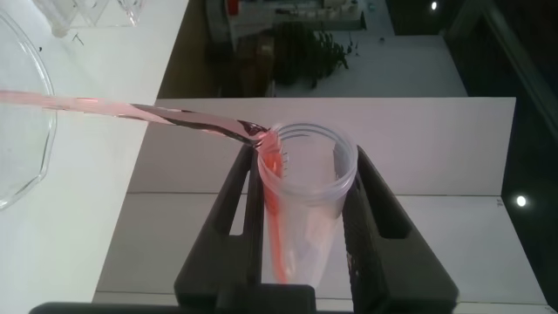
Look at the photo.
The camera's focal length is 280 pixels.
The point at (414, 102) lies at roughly 1.1 m from the camera.
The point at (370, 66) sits 4.1 m from the camera.
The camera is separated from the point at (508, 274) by 1.1 m.
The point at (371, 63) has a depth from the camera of 4.2 m.
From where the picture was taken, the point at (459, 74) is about 4.0 m away.
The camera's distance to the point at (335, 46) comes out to 4.0 m.
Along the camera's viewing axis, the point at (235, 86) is 3.7 m out.
